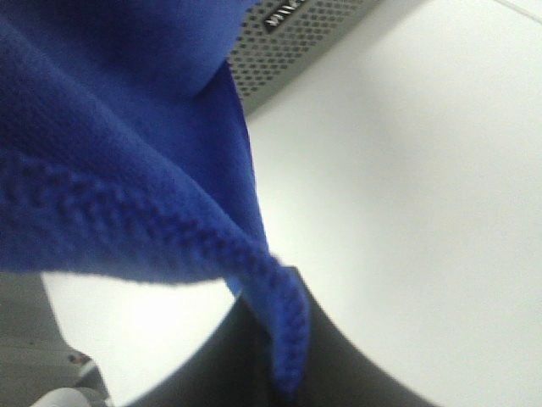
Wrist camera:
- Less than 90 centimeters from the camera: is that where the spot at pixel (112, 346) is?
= Yes.
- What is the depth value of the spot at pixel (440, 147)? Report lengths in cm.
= 40.3
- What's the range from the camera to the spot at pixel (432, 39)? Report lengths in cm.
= 45.0
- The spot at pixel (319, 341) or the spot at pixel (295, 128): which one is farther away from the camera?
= spot at pixel (295, 128)
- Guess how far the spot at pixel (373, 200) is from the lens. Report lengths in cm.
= 40.4
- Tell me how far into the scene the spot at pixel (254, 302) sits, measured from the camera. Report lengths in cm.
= 9.3
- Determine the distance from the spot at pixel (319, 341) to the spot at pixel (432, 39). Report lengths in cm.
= 44.4
